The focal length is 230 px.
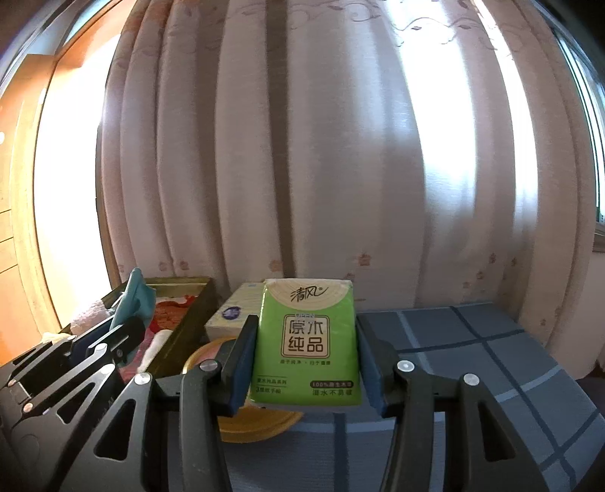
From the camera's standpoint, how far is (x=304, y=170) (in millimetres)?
289

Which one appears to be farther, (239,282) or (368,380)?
(239,282)

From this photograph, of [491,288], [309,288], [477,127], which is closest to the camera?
[309,288]

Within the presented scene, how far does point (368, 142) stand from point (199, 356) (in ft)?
1.00

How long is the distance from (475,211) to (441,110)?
0.532 ft

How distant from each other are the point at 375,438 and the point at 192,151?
0.40 m

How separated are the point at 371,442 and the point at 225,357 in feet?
0.49

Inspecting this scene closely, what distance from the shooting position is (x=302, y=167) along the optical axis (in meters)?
0.29

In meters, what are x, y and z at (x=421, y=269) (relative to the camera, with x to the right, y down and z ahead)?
(0.178, 0.014, 0.328)

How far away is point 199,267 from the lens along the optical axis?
1.173ft

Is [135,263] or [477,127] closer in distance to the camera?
[477,127]

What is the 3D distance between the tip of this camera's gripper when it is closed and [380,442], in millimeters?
125

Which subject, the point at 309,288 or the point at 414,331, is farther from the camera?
the point at 414,331

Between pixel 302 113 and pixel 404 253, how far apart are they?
23.9cm

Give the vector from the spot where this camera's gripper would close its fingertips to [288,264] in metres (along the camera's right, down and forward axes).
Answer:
(-0.026, -0.030, 0.216)

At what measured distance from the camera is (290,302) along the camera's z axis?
0.11m

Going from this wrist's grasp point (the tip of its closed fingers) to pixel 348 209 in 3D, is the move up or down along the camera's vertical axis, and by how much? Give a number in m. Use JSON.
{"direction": "up", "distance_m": 0.103}

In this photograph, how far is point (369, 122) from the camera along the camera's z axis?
0.25 meters

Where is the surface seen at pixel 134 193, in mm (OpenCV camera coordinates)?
(-280, -110, 297)

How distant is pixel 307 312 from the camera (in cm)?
10.5

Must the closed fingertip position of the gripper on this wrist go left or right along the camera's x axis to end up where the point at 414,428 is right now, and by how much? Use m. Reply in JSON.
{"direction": "right", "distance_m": 0.027}

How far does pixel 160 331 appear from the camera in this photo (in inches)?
8.56

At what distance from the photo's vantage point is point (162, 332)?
21.5 cm

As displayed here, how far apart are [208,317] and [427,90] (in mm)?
478

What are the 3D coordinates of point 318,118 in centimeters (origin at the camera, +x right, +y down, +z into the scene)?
(1.7, -18.3, 26.2)

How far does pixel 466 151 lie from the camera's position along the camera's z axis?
25.8 centimetres

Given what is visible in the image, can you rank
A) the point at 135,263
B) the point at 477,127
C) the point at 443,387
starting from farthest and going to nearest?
the point at 135,263 > the point at 477,127 > the point at 443,387
